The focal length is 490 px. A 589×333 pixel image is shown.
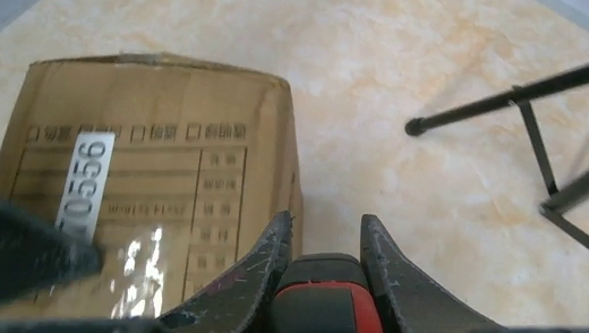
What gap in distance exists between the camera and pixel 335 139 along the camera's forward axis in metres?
0.507

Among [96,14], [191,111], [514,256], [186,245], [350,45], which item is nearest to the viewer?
[186,245]

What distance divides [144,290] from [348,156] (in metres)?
0.307

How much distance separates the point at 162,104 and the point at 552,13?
19.20 inches

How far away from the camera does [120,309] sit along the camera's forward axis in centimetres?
22.3

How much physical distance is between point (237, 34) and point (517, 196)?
13.78 inches

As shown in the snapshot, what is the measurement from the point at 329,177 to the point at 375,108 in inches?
3.61

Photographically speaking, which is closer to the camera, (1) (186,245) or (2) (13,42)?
(1) (186,245)

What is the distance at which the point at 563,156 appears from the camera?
0.479m

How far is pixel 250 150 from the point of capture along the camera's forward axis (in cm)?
24.6

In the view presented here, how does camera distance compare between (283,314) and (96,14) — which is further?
(96,14)

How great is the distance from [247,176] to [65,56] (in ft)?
1.378

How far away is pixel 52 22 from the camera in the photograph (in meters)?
0.585

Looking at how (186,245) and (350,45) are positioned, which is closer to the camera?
(186,245)

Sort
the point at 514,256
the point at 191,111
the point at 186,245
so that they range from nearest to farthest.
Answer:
the point at 186,245 < the point at 191,111 < the point at 514,256

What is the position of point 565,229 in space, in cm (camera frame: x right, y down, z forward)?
(23.3, 5.4, 39.9)

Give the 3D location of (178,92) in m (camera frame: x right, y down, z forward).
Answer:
(-0.059, -0.038, 0.259)

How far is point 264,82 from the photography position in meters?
0.259

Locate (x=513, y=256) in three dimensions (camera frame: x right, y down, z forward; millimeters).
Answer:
(210, 86, 451)

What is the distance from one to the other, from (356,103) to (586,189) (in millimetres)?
240

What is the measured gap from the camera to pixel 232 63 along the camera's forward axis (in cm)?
54.8

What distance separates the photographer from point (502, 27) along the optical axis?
538 mm

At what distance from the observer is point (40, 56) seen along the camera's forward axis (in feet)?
1.870
